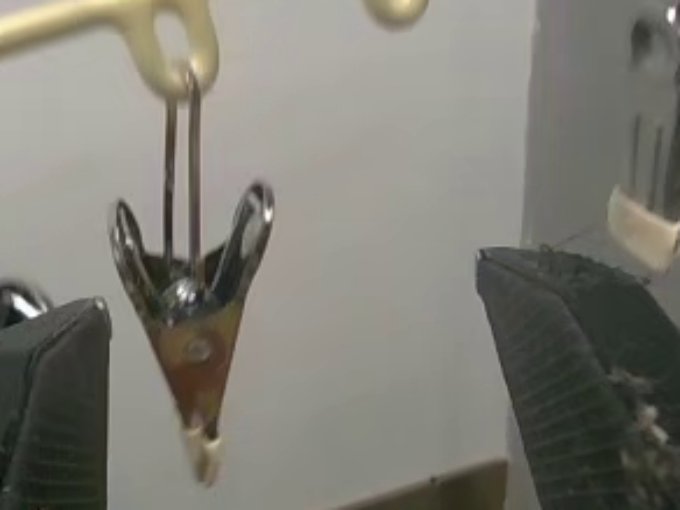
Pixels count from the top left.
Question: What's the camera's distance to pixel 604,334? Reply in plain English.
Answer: From the lens, pixel 604,334 is about 8.2 centimeters away.

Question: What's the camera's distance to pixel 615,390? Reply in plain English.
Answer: From the lens, pixel 615,390 is about 7.5 centimeters away.

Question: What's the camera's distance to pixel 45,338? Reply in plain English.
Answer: From the lens, pixel 45,338 is about 8.7 centimeters away.

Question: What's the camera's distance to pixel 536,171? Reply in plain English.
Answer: From the lens, pixel 536,171 is about 81.0 centimeters away.

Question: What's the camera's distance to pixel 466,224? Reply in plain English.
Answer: From the lens, pixel 466,224 is about 83.0 centimeters away.

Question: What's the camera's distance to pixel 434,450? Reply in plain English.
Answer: From the lens, pixel 434,450 is about 93.1 centimeters away.

